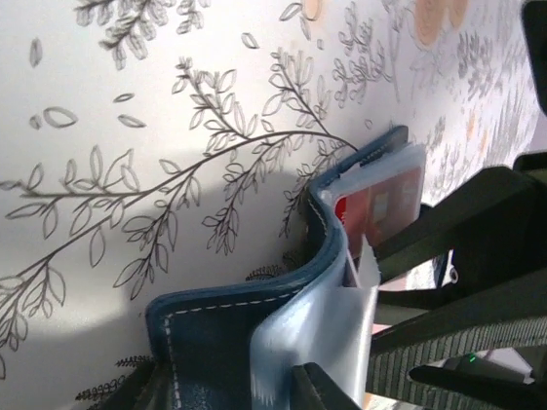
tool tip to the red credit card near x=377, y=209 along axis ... 73 millimetres.
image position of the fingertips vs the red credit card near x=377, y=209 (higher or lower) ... Lower.
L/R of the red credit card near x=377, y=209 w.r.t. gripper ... Right.
